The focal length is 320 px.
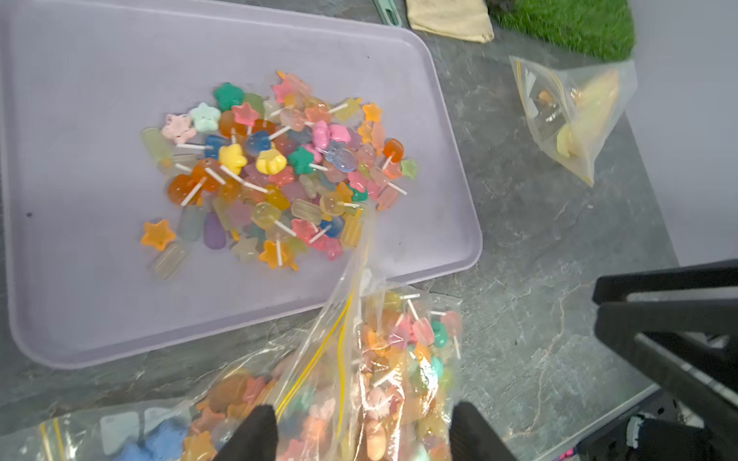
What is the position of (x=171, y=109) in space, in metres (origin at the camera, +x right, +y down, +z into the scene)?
(-0.160, -0.091, 0.258)

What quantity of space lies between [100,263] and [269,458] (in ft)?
0.677

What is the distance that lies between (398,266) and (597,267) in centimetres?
30.1

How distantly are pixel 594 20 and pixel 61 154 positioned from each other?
0.690m

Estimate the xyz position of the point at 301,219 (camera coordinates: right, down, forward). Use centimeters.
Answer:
(-5.7, -0.9, 26.9)

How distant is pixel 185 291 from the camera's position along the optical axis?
0.231m

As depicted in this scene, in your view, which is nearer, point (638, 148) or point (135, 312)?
point (135, 312)

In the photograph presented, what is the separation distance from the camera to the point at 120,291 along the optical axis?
8.43 inches

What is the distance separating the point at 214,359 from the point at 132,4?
28.0cm

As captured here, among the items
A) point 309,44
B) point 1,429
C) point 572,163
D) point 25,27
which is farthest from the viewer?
point 572,163

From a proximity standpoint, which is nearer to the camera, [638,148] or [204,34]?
[204,34]

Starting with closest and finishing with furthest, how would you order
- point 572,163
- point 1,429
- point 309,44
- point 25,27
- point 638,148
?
point 1,429 → point 25,27 → point 309,44 → point 572,163 → point 638,148

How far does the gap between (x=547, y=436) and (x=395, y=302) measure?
223 millimetres

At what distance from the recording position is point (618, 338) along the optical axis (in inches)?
5.16

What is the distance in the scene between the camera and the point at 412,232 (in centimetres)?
32.5

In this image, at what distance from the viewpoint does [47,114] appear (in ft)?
0.728

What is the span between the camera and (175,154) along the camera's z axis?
24.8cm

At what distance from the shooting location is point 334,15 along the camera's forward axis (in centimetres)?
35.6

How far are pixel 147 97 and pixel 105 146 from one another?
0.049m

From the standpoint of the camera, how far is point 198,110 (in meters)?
0.256

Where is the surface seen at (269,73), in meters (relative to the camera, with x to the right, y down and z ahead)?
(-0.093, -0.137, 0.302)

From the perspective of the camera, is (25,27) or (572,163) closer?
(25,27)

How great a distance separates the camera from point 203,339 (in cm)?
23.0
